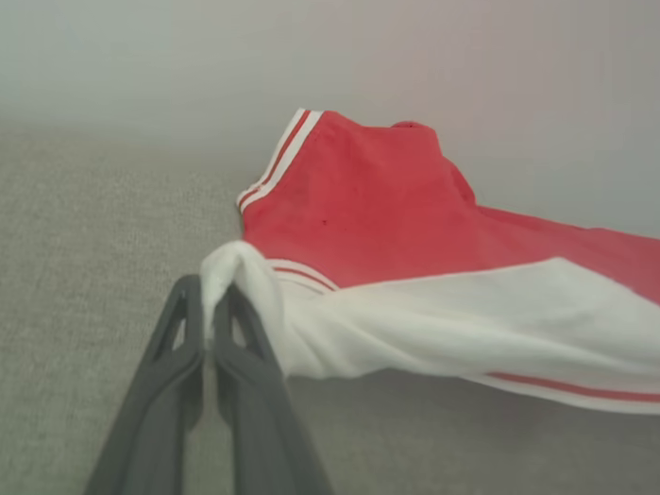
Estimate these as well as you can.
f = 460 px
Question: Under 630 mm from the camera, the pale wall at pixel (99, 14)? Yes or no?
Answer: Yes

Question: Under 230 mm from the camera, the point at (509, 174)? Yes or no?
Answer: No

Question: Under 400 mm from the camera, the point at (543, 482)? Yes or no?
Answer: Yes

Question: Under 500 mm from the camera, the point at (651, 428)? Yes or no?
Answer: Yes

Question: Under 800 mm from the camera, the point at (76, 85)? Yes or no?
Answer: Yes

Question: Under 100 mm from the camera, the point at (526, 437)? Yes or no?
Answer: No

